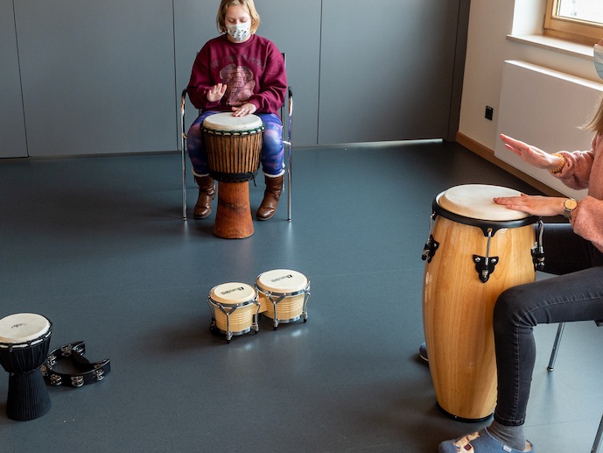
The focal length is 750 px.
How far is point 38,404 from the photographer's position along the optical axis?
220cm

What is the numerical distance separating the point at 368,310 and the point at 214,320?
0.60 metres

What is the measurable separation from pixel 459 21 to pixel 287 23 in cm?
119

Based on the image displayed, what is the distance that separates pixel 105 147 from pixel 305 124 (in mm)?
1326

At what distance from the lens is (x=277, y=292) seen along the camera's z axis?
8.70 feet

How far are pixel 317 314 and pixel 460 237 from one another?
0.94 m

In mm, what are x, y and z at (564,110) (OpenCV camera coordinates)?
(1355, -600, 3925)

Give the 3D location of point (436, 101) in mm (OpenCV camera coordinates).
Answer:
(932, -871, 5221)

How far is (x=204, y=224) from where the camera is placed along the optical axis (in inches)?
148

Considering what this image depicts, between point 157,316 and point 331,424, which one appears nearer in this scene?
point 331,424

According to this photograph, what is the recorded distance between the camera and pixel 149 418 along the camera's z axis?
222cm

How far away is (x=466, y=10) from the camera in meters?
5.03

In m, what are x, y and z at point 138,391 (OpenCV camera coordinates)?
(-0.51, 0.51, 2.35)

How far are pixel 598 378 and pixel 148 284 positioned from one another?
171cm

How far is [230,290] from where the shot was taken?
2.64 metres

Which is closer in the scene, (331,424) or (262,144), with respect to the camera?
(331,424)

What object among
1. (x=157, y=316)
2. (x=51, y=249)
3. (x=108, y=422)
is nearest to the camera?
(x=108, y=422)

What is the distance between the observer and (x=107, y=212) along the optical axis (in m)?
3.88

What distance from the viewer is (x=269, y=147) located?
3691 mm

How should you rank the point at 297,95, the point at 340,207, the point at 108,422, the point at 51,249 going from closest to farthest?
1. the point at 108,422
2. the point at 51,249
3. the point at 340,207
4. the point at 297,95

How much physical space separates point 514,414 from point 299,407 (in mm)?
628

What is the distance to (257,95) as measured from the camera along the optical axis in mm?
3754
